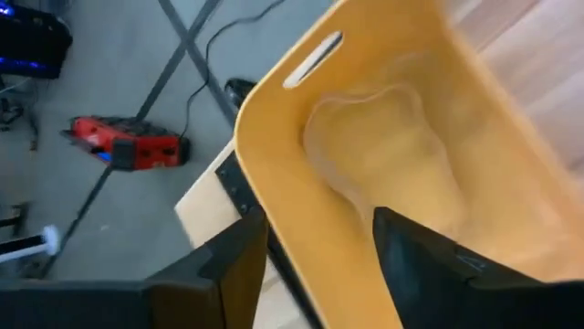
Input: Exercise: find the lateral displacement from the fingertips to the smooth plastic yellow basket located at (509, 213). [cm]
Output: Right by 12.2 cm.
Input: How far forward of the tool tip is the smooth plastic yellow basket, along the tool axis? [cm]
Output: Roughly 6.4 cm.
